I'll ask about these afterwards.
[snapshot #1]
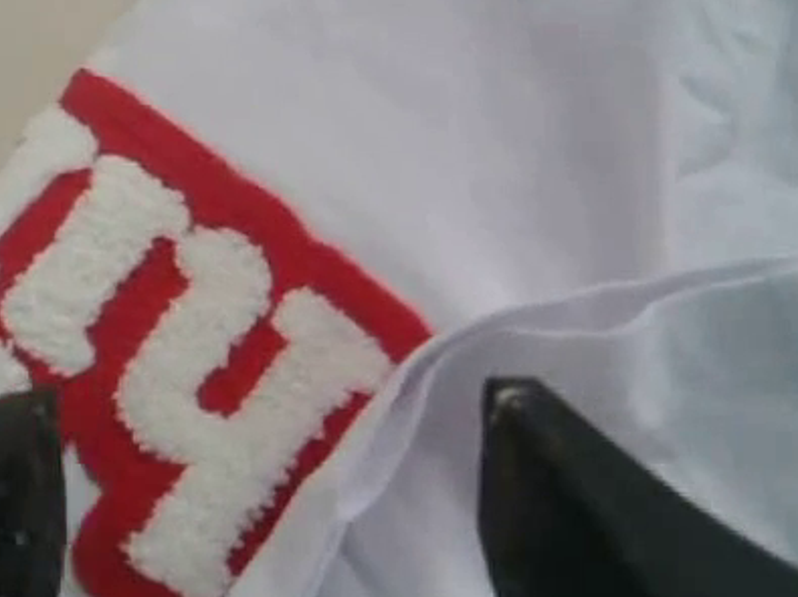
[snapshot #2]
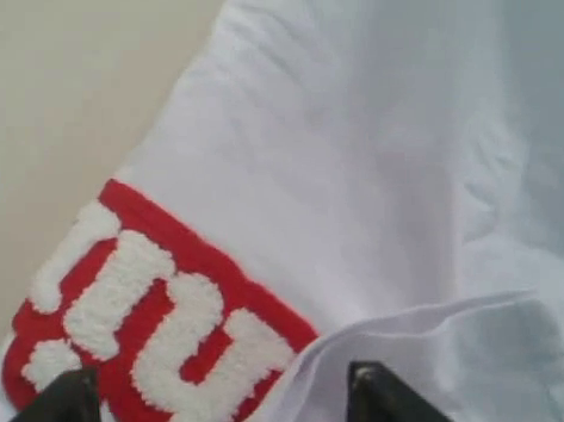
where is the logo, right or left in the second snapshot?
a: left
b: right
a
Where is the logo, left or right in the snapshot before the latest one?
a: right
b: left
b
